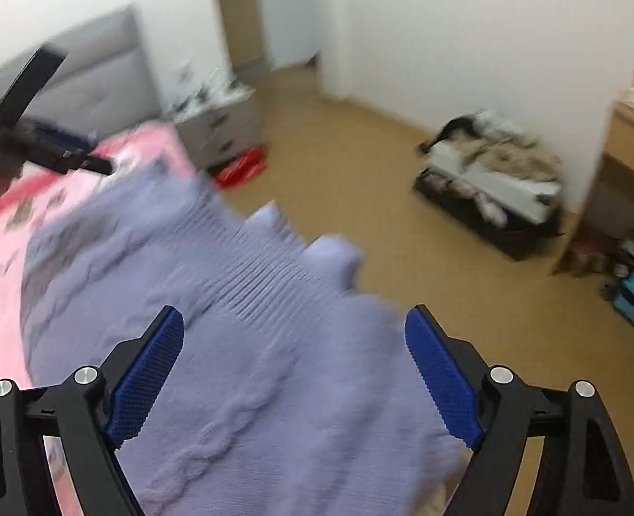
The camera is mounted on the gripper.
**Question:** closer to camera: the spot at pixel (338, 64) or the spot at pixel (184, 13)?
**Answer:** the spot at pixel (184, 13)

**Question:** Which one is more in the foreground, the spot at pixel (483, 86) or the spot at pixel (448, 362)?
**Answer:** the spot at pixel (448, 362)

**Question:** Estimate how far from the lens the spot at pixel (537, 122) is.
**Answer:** roughly 123 centimeters

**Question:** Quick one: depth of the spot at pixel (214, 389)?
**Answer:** roughly 18 centimeters

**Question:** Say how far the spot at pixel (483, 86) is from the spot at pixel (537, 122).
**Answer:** roughly 37 centimeters

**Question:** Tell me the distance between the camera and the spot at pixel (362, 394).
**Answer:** roughly 19 centimeters

